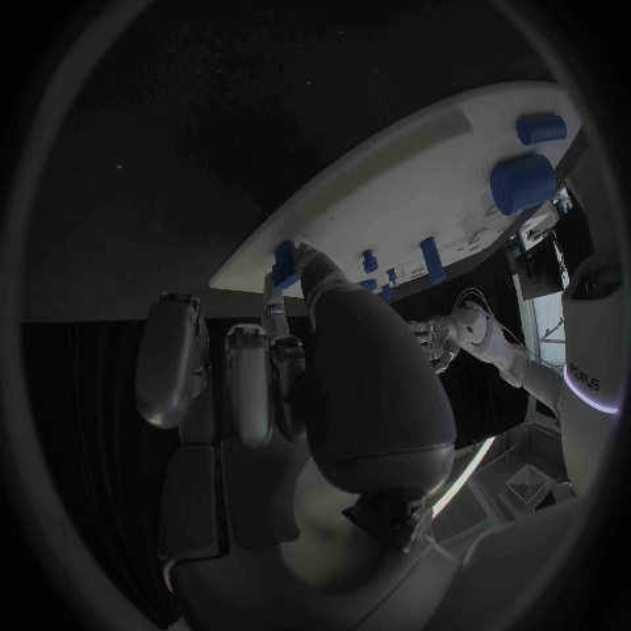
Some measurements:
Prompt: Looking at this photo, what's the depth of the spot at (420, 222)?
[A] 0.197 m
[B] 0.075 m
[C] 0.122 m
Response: C

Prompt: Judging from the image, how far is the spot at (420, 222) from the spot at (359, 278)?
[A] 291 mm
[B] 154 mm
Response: B

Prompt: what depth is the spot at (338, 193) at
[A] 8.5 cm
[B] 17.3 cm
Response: A

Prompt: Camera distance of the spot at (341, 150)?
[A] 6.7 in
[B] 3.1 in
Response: B

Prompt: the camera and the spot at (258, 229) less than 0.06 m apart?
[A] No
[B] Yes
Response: A

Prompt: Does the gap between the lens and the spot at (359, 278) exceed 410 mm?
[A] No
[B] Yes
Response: A

